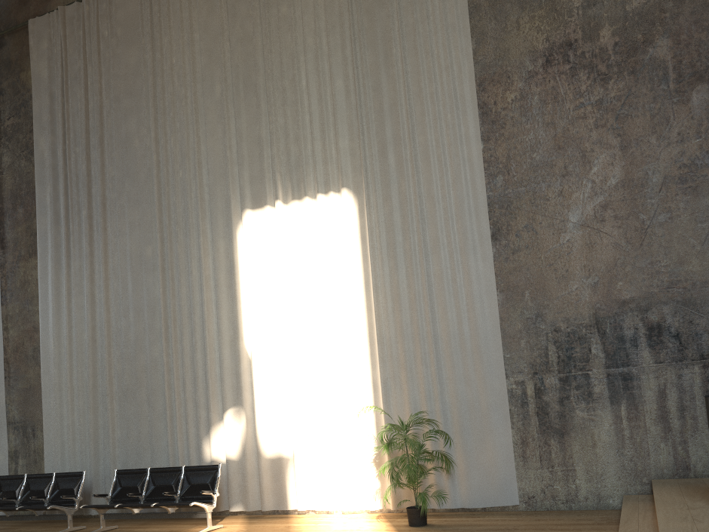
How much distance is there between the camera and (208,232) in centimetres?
1022

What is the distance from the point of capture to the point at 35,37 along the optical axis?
12.3 m

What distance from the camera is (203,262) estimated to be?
10.1 metres

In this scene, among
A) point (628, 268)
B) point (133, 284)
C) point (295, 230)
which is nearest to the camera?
point (628, 268)

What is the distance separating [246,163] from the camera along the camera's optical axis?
10.1m

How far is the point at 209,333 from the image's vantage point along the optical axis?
9.84 m

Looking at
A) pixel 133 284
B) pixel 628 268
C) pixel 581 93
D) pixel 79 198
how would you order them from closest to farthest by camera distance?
pixel 628 268, pixel 581 93, pixel 133 284, pixel 79 198

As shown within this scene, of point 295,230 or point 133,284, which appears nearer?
point 295,230

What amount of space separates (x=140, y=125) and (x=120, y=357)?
3708 millimetres

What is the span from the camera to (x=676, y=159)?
788 centimetres

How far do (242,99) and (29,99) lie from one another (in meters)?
4.67

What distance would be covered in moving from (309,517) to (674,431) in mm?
4724

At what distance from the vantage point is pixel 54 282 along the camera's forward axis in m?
11.2

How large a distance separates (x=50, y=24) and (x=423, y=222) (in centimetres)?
788

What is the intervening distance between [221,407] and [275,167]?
11.8ft

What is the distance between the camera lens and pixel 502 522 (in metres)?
7.18

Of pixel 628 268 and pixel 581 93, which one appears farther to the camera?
pixel 581 93

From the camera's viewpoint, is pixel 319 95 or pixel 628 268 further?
pixel 319 95

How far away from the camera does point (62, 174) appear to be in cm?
1147

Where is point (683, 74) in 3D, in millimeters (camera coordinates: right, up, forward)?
(3809, 2193, 8032)

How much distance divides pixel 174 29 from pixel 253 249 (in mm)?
3890

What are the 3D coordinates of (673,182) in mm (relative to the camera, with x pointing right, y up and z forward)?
(3698, 946, 7848)

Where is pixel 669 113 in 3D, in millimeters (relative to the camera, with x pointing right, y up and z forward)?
(3670, 1752, 8011)
